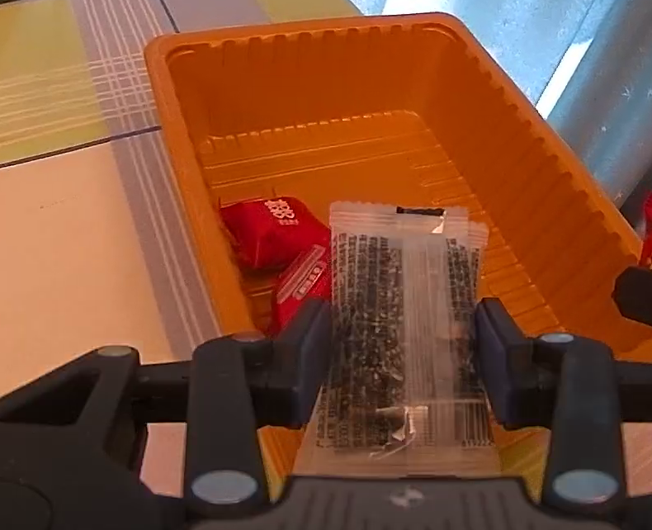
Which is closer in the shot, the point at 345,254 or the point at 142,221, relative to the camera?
the point at 345,254

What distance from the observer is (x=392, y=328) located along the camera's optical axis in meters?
0.152

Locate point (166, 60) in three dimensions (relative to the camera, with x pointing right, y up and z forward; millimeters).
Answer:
(-93, 112, 328)

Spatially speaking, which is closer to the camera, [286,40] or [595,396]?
[595,396]

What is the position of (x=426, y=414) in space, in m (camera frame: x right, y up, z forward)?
(0.023, -0.035, 0.141)

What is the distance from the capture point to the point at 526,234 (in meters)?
0.355

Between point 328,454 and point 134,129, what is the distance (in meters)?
0.292

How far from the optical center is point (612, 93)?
3.643ft

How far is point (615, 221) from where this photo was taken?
0.994ft

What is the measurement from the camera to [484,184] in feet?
1.243

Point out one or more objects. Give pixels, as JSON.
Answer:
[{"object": "clear sachet", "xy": [401, 300]}, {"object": "orange tray", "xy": [596, 183]}]

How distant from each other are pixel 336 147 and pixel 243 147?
0.199 feet

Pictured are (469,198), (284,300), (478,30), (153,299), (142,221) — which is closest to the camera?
(284,300)

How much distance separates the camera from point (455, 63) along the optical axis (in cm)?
38.8

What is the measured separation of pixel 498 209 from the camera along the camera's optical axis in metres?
0.372

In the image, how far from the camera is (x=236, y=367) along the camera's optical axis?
0.317 ft

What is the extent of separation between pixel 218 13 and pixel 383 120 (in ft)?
0.545

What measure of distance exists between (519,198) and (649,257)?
6.19 inches
